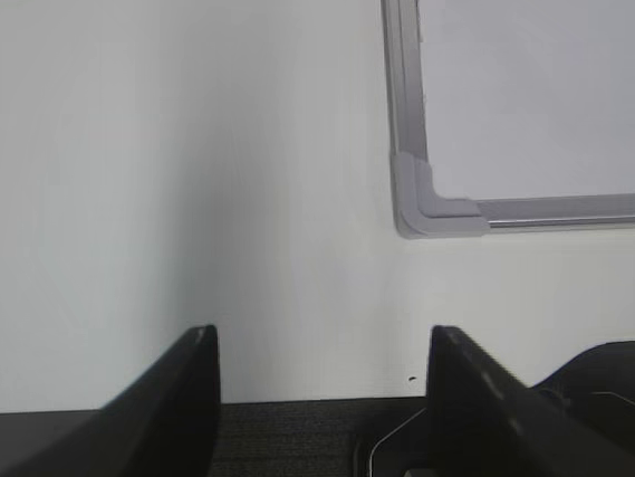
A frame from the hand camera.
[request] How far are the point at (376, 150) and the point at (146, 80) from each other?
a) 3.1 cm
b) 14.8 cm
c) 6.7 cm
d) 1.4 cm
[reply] b
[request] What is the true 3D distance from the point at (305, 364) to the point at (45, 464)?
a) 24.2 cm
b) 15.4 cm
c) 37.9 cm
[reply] a
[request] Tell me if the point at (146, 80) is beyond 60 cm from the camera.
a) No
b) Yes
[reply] a
